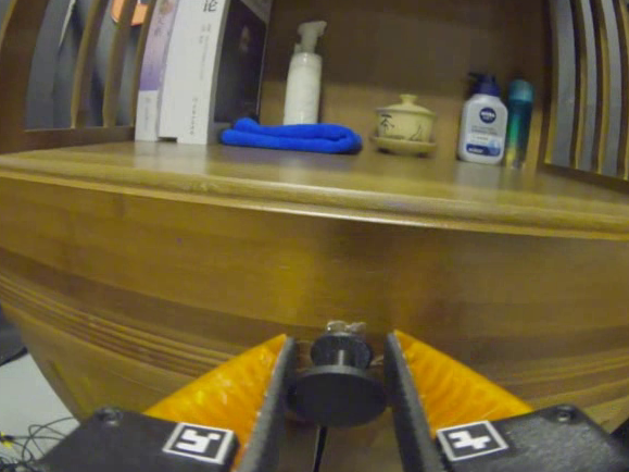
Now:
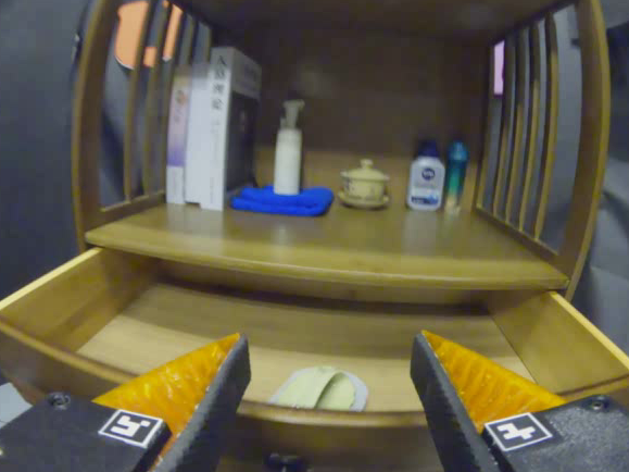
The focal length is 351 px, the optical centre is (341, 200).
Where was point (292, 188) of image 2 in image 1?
[308, 120]
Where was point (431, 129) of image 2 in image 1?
[486, 69]
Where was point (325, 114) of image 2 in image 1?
[353, 48]
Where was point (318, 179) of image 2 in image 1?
[344, 119]
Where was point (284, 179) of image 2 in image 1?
[297, 113]
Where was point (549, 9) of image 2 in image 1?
out of view
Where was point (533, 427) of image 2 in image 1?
on the gripper
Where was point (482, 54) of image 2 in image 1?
out of view
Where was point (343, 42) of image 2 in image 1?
out of view
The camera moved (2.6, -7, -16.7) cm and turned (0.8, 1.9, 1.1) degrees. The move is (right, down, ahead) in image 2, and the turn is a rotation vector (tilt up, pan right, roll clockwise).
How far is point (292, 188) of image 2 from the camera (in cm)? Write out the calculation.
Same point in image 1: (308, 120)
Lens distortion: too large to triangulate
Depth ≈ 59.9 cm
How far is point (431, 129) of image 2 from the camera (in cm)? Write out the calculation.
Same point in image 1: (486, 69)
Lens distortion: too large to triangulate
Depth ≈ 61.4 cm
